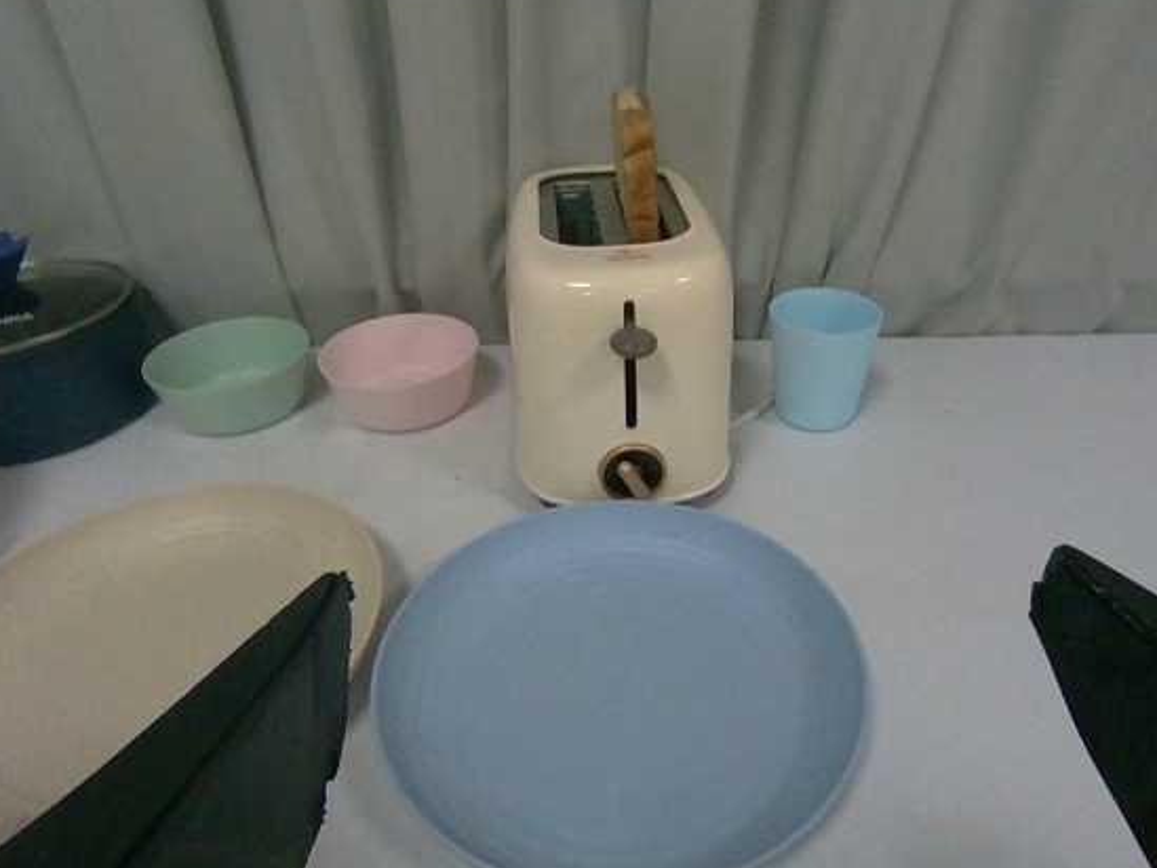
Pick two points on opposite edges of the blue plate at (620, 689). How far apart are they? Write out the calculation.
Real span ~ 22.2 cm
Edges: (371, 693), (865, 693)
Span in pixels = 865 - 371 = 494 px
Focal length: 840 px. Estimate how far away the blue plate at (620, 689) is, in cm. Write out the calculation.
Depth = focal length * real span / span in pixels = 840 * 22.2 / 494 = 37.7 cm
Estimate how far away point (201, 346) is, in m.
0.67
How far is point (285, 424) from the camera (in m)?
0.62
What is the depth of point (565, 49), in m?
0.58
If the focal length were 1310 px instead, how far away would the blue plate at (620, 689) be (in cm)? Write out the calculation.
Depth = focal length * real span / span in pixels = 1310 * 22.2 / 494 = 58.9 cm
